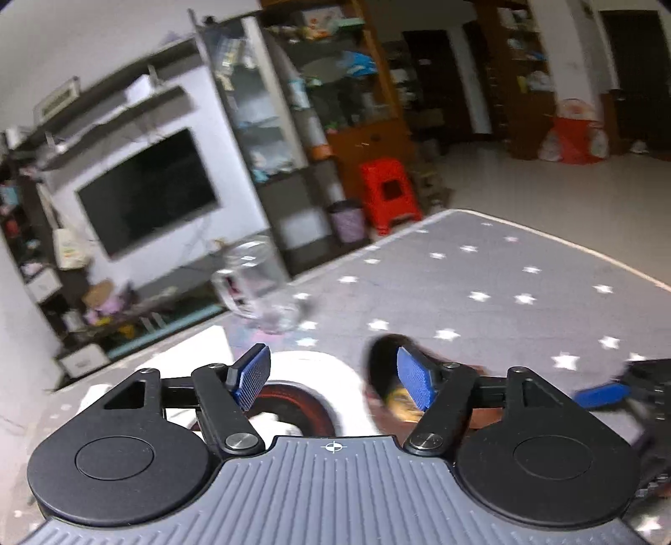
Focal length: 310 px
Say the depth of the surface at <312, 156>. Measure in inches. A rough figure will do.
84 inches

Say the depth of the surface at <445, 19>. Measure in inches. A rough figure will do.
127 inches

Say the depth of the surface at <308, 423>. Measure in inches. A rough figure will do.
13 inches

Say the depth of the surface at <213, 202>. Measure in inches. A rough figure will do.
85 inches

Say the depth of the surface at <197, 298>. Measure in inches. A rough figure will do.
75 inches

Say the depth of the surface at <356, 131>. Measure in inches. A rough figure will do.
90 inches

